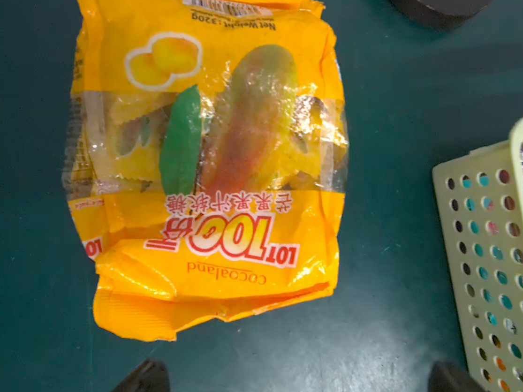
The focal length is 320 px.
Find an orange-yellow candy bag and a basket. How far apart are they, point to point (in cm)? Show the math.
Orange-yellow candy bag: at (205, 170), depth ≈ 16.8 cm
Basket: at (480, 192), depth ≈ 20.1 cm
Difference in the image plane ≈ 16.6 cm
Depth difference = 20.1 - 16.8 = 3.3 cm
Straight-line distance = √(difference in the image plane² + depth difference²) = √(16.6² + 3.3²) = 16.9 cm
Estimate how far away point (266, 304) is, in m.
0.166
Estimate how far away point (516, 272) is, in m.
0.186
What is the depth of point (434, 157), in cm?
25.0
